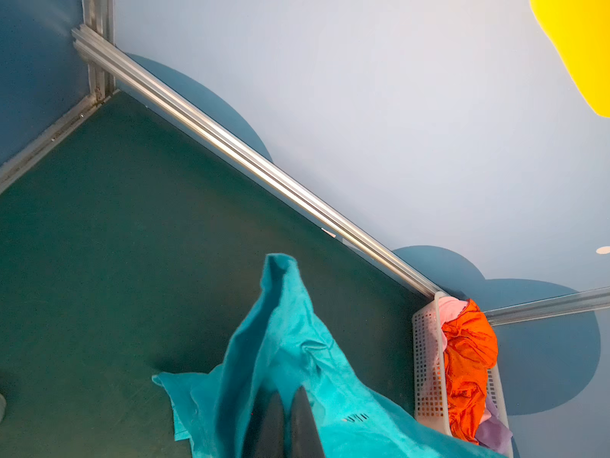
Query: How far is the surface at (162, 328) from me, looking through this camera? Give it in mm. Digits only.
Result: 391
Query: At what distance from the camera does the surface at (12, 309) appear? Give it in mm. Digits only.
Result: 301
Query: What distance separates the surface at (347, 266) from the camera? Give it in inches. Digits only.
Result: 27.0
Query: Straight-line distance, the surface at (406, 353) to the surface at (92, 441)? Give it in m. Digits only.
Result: 0.669
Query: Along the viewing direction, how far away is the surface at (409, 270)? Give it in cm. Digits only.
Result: 68.3
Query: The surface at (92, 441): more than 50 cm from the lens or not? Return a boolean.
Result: false
